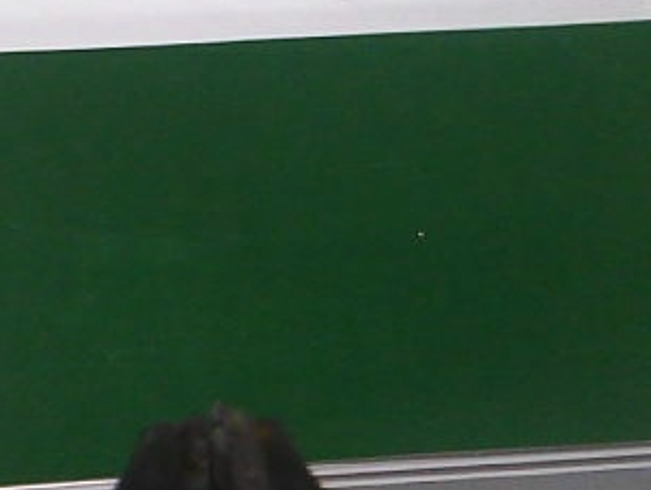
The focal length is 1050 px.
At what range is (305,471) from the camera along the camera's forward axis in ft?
0.326

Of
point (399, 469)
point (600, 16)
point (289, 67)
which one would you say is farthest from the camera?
point (600, 16)

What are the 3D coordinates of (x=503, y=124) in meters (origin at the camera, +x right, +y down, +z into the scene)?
(0.057, -0.039, 0.355)

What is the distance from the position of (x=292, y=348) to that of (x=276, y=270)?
2.6 cm

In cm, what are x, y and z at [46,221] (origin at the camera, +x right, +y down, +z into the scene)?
(-8.5, -0.7, 31.6)

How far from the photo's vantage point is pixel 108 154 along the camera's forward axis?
331 millimetres

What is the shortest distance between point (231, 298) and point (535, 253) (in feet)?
0.309

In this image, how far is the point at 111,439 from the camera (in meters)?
0.286

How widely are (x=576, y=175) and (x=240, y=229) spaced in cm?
10.9

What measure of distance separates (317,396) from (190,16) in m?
0.212

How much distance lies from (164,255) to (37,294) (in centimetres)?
4.0

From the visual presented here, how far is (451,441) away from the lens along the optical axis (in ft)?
0.980

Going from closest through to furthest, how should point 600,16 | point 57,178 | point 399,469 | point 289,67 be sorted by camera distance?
point 399,469
point 57,178
point 289,67
point 600,16

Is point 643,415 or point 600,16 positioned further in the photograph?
point 600,16

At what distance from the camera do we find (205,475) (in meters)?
0.103

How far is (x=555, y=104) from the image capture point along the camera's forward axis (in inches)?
14.24

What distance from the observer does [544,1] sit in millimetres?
477

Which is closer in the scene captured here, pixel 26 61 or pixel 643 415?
pixel 643 415

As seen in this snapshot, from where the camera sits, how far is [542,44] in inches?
14.70

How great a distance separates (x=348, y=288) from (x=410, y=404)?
0.040 meters

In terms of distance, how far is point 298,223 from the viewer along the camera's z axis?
0.327 m

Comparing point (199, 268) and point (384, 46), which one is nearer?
point (199, 268)

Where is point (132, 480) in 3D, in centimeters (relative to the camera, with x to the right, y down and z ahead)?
(-1.8, 2.2, 9.9)
